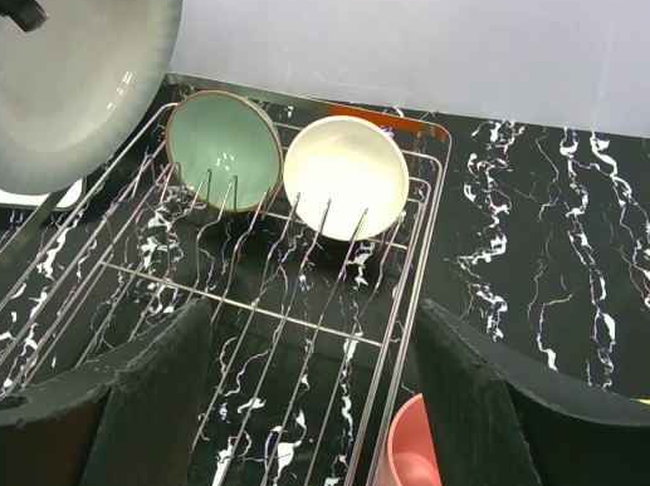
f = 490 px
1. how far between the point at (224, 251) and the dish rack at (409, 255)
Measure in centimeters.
~18.9 centimeters.
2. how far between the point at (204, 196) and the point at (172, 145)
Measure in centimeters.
~5.9 centimeters.
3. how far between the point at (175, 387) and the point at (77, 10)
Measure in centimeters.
~30.0 centimeters.
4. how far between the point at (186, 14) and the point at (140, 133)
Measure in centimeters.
~15.5 centimeters.
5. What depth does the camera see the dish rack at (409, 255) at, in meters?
~0.500 meters.
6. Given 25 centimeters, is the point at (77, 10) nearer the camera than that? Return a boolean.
False
